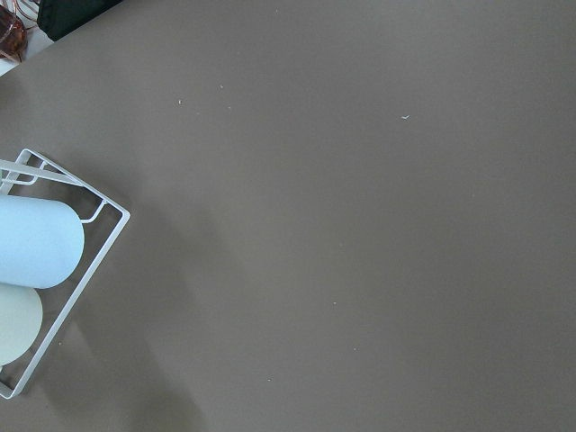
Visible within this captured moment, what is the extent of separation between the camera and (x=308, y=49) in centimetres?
43.2

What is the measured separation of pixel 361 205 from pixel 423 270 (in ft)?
0.290

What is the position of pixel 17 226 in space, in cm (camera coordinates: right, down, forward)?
(-19.9, 0.6, 30.7)

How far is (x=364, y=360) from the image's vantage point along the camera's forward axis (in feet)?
1.356

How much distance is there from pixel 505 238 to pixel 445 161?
0.096 meters

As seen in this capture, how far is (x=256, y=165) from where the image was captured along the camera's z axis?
0.430 meters

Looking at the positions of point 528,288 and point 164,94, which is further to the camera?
point 164,94

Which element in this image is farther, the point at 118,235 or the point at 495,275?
the point at 118,235

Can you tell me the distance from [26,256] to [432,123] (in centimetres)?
37.9

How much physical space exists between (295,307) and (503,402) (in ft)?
0.722

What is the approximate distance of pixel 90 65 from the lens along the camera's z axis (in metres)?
0.446

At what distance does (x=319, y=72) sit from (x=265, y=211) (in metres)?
0.153

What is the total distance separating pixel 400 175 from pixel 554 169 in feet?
0.494

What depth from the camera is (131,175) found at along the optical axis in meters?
0.438

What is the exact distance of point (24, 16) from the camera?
0.500 meters

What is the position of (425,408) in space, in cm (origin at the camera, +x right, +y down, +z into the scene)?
(13.3, 18.5, 40.8)

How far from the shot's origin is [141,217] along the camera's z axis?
43.5 centimetres

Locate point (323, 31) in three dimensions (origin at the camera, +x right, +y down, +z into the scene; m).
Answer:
(0.036, -0.193, 0.432)

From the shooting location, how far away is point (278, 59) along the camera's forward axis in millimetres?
433

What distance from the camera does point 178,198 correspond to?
1.422 feet
